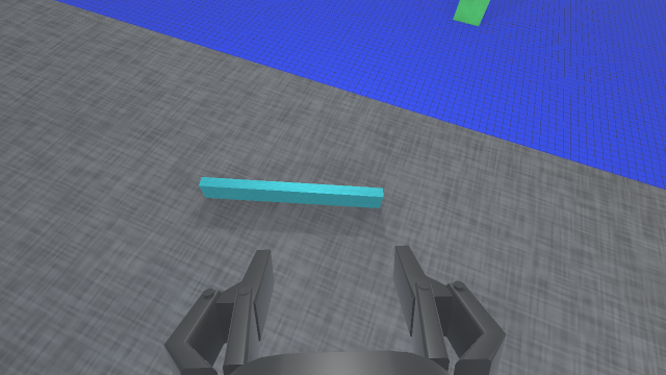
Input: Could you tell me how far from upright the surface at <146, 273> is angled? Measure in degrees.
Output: 90°.
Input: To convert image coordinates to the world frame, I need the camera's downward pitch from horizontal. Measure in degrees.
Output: 57°.
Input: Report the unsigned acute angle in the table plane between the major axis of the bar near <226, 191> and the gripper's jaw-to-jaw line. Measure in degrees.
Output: 4°.
